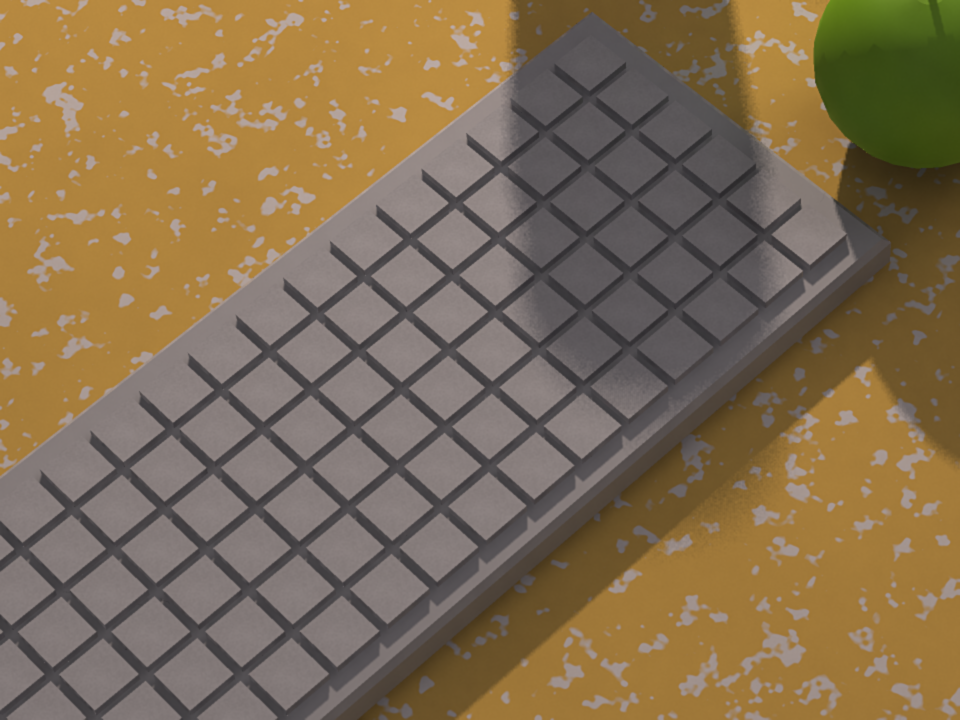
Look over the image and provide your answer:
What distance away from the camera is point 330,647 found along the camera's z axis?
849 millimetres

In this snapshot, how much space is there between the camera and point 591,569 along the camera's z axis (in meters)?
0.876

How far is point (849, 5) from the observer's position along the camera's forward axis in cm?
91.2

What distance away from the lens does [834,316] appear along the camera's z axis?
0.917m

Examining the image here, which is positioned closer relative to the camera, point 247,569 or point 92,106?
point 247,569

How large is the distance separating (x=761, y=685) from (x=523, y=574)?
0.249 ft

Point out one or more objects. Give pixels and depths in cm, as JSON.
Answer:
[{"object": "keyboard", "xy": [413, 402], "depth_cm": 89.5}]

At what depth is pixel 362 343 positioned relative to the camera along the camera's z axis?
2.969ft

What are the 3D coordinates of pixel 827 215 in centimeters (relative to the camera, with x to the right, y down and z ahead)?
(10.6, -4.4, 92.1)

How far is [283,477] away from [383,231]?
9.1 cm

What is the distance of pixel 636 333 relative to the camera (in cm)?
89.9

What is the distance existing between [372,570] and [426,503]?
2.6 cm

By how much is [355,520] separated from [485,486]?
3.9cm

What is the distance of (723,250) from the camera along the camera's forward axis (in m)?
0.913

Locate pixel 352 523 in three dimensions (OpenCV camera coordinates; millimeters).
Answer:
(-37, 47, 871)

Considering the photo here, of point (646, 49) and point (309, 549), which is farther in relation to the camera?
point (646, 49)

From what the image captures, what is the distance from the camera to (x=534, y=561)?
0.873 metres

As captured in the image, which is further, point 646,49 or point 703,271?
point 646,49
